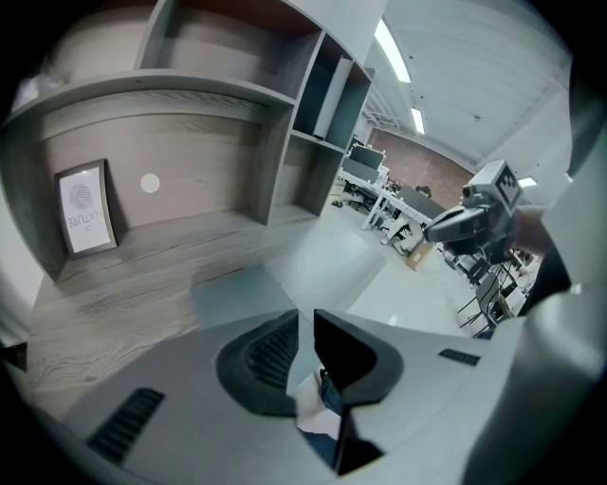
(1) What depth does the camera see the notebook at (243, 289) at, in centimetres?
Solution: 24.5 cm
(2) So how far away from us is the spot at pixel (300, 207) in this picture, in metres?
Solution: 0.616 m
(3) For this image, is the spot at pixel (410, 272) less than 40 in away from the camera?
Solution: no
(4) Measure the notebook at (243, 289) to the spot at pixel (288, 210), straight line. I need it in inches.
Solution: 15.3 in
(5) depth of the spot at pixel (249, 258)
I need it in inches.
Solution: 12.4 in
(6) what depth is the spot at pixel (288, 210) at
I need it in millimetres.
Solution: 565 mm
